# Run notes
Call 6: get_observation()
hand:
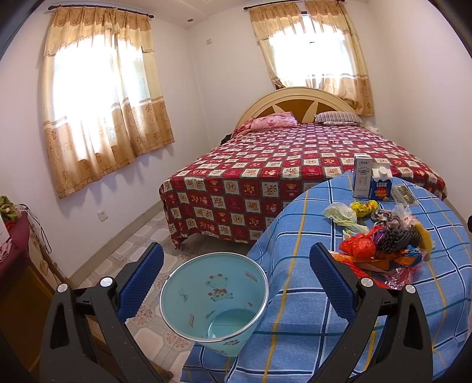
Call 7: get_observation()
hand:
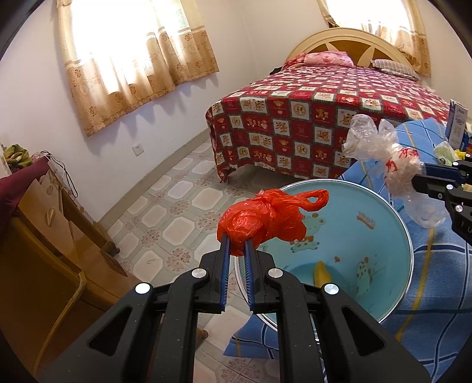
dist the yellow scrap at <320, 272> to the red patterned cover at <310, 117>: 23.6 inches
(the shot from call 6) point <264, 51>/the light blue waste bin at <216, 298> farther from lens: point <264, 51>
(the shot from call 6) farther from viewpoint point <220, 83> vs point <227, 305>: point <220, 83>
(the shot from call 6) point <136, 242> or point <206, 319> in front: point <206, 319>
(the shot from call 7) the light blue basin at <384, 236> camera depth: 7.6 inches
